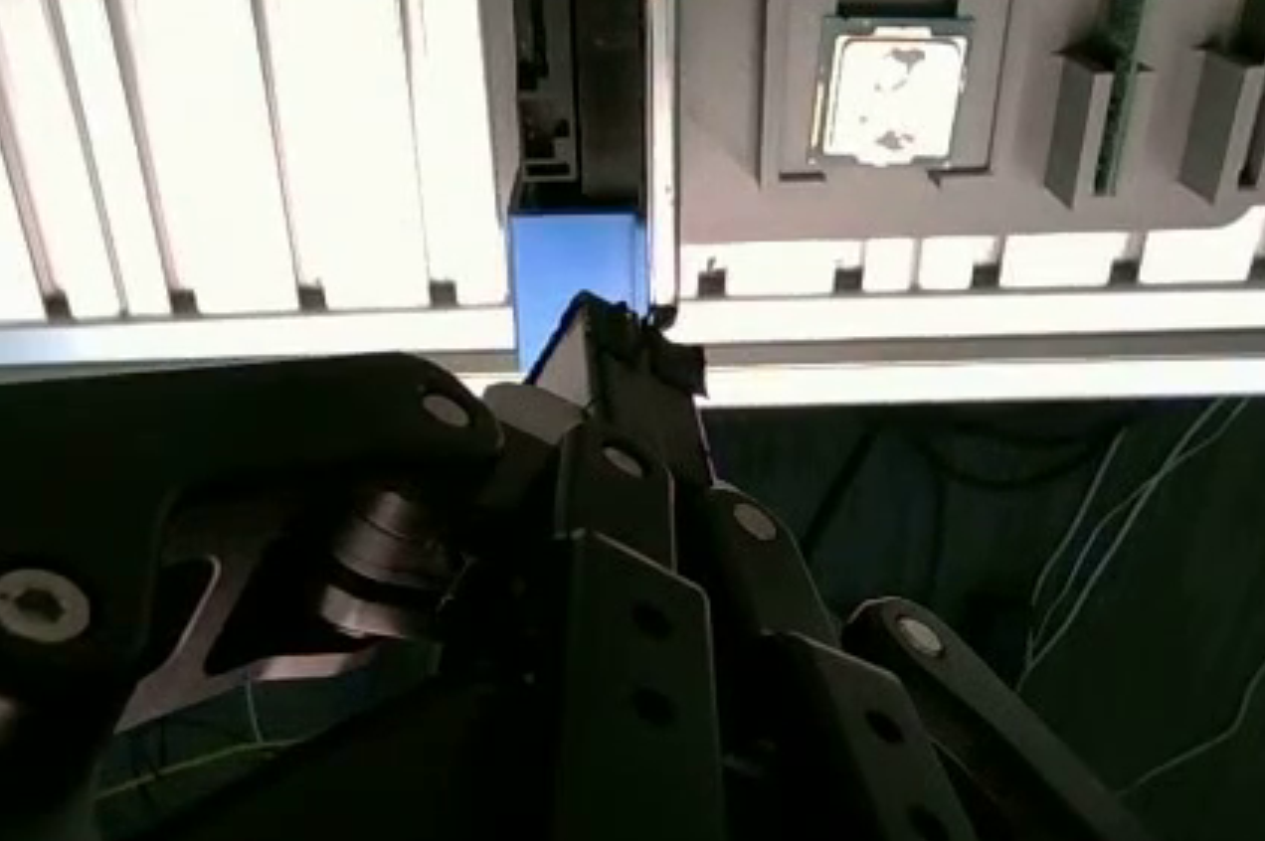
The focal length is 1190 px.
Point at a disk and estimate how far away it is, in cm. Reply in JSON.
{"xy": [580, 254], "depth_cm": 17.9}
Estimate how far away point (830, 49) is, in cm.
29.5
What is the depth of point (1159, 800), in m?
1.547
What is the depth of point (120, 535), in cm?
8.1
